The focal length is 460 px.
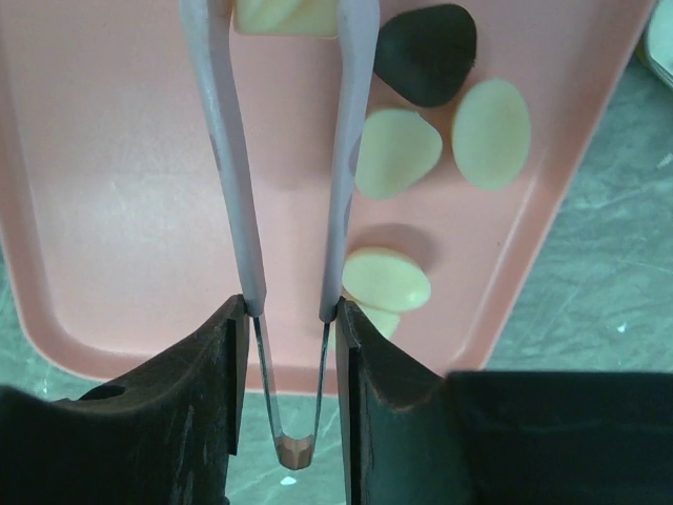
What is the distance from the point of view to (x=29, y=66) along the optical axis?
0.15 m

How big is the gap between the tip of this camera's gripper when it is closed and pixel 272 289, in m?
0.07

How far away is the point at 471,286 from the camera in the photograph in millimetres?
220

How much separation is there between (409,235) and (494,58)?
0.250 ft

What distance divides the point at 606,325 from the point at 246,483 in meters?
0.24

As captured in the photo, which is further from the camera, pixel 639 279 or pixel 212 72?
pixel 639 279

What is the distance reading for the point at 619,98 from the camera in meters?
0.18

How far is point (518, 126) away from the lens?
16.4 cm

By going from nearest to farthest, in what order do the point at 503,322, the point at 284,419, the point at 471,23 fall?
the point at 471,23
the point at 503,322
the point at 284,419

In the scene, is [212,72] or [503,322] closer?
[212,72]

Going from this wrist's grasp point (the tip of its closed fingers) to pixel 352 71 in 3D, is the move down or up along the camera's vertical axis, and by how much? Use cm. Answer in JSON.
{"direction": "up", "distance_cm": 5.9}

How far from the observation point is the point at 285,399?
0.842ft

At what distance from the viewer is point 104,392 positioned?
2.80 inches

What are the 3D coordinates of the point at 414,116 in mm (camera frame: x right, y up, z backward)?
(27, 47, -157)

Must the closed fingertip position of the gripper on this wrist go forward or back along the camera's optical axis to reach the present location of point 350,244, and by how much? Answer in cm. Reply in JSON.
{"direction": "forward", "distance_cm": 5.3}

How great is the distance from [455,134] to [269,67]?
0.07 meters

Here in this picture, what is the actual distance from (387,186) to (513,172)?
47mm

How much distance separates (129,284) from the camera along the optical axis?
0.668ft

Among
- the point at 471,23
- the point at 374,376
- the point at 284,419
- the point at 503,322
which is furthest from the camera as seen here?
the point at 284,419

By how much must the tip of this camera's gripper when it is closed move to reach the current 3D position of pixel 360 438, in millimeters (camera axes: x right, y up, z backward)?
(18, -18, 61)

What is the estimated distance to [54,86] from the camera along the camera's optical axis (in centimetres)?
15.6

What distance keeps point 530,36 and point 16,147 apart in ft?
0.63

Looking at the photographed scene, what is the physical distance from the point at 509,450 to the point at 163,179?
17.3 cm

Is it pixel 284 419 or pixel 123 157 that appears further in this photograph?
pixel 284 419

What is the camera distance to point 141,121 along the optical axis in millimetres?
166

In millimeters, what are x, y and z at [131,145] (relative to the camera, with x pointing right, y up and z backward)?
(-78, 41, -170)

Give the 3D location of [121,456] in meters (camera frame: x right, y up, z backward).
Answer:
(-0.025, -0.024, -0.051)
